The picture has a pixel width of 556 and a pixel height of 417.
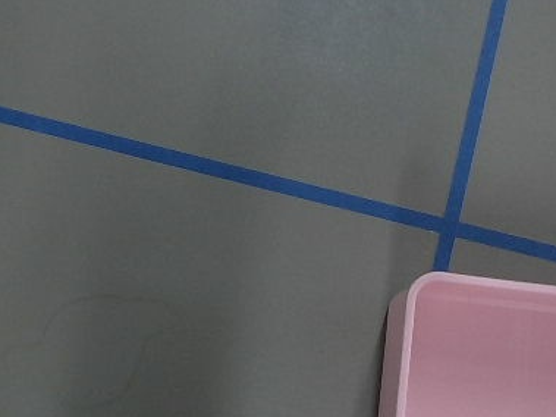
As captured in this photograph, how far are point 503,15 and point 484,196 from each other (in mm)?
123

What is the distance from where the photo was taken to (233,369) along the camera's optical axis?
0.422m

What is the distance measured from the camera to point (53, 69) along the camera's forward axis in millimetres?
442

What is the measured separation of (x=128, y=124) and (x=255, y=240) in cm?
11.1

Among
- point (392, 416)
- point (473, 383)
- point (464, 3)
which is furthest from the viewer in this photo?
point (464, 3)

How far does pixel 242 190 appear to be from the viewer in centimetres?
43.4

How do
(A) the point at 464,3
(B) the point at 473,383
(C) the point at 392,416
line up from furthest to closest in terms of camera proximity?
1. (A) the point at 464,3
2. (B) the point at 473,383
3. (C) the point at 392,416

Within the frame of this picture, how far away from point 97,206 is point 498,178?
0.257m

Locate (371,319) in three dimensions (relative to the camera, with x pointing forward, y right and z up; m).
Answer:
(0.424, 0.059, -0.069)

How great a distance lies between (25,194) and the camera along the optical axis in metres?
0.433

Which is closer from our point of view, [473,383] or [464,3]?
[473,383]

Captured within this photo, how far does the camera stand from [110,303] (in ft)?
1.398

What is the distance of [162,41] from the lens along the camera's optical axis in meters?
0.444

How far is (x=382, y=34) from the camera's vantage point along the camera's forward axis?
17.51 inches

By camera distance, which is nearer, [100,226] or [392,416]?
[392,416]

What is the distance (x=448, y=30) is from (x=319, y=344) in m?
0.222

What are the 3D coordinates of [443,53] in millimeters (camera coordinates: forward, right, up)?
(443, 110, 103)

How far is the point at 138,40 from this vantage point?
0.444 metres

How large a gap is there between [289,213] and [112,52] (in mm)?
156

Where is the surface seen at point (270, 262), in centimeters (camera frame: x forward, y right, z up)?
(42.9, -0.5, -3.4)

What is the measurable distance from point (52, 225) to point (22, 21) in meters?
0.135

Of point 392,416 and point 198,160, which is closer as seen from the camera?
point 392,416

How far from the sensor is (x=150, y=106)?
0.440 meters
